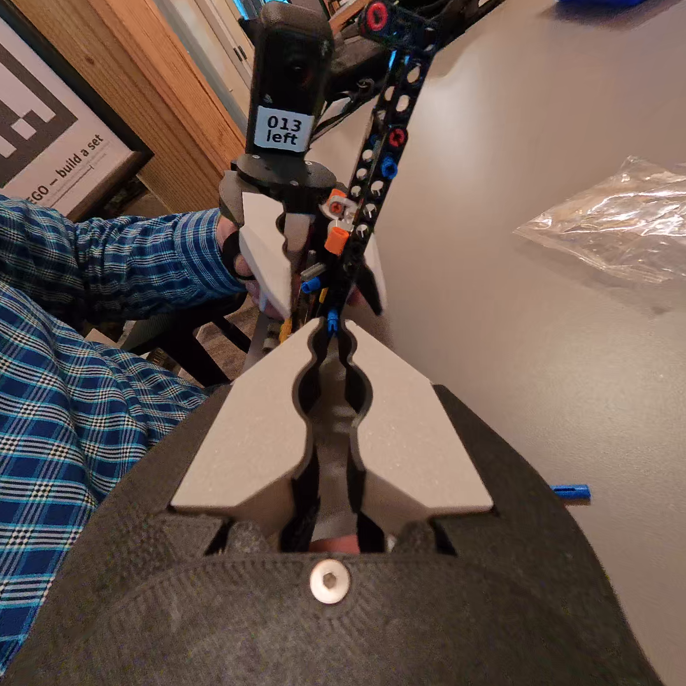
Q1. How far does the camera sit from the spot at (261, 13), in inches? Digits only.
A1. 7.5

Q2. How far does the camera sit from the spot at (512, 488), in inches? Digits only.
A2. 2.7

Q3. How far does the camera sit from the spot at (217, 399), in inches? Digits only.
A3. 3.4

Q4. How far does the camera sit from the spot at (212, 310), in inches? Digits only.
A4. 15.8

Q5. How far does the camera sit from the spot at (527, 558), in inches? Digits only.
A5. 2.2

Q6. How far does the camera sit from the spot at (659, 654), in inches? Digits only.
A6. 3.8

